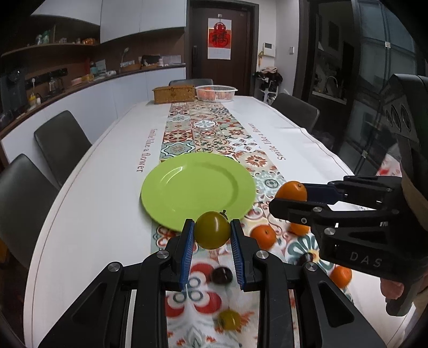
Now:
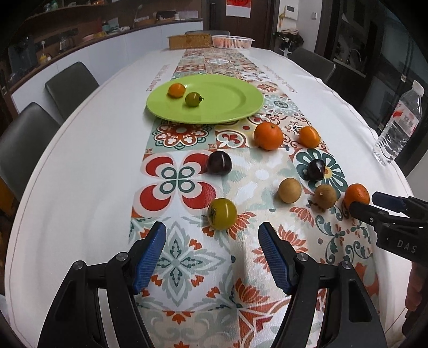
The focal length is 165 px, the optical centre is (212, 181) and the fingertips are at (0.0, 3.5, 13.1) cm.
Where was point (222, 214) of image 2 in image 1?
[230, 324]
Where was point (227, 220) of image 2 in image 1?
[234, 326]
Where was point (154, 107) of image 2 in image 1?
[150, 206]
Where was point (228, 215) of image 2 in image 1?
[235, 323]
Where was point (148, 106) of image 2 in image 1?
[142, 201]
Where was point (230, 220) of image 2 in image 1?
[237, 324]
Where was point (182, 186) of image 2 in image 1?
[192, 296]
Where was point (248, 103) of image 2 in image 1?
[240, 195]
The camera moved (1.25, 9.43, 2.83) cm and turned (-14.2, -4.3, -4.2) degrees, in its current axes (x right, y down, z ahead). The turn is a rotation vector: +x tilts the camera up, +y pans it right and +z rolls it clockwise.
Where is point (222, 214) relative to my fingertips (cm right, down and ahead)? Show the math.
Match in image 1: (230, 324)
Lens distortion: too large to triangulate
Estimated depth ≈ 13.7 cm
Right of the camera = (x - centre x) * depth / focal length = (222 - 212) * 13.7 / 165 = 0.8 cm
Down from the camera = (y - centre y) * depth / focal length = (214 - 181) * 13.7 / 165 = 2.7 cm
From the fingertips = (right, down, depth) - fingertips = (0.8, 2.7, 13.7) - (0.0, 3.5, 13.1) = (0.8, -0.8, 0.6) cm
Would the fingertips close on that exact spot? maybe
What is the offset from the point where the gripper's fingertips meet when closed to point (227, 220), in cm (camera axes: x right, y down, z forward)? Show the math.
Match in image 1: (234, 326)
Lens distortion: too large to triangulate
Estimated depth ≈ 13.7 cm
Right of the camera = (x - centre x) * depth / focal length = (227 - 212) * 13.7 / 165 = 1.2 cm
Down from the camera = (y - centre y) * depth / focal length = (220 - 181) * 13.7 / 165 = 3.2 cm
From the fingertips = (right, down, depth) - fingertips = (1.2, 3.2, 13.7) - (0.0, 3.5, 13.1) = (1.2, -0.3, 0.6) cm
Would the fingertips close on that exact spot? maybe
